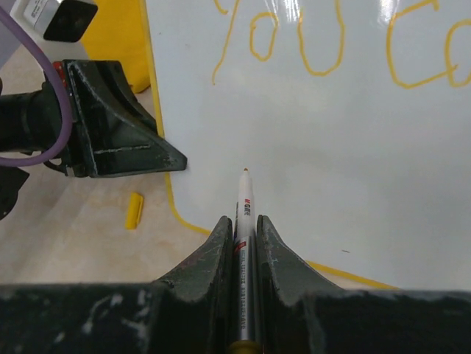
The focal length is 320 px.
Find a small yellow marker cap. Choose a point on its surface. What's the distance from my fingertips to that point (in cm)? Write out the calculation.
Where the fingertips would meet: at (247, 223), depth ≈ 14.9 cm
Small yellow marker cap: at (135, 206), depth ≈ 36.3 cm
Forward = object depth − fingertip depth = 36.3 − 14.9 = 21.4 cm
Right of the fingertips ≈ -13.4 cm
Down from the fingertips ≈ 1.0 cm
Total distance = √(forward² + right² + down²) = √(21.4² + (-13.4)² + 1.0²) = 25.3 cm
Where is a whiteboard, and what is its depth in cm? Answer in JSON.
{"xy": [383, 103], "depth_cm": 19.5}
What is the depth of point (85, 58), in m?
0.295
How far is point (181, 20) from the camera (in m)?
0.226
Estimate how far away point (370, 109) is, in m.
0.200
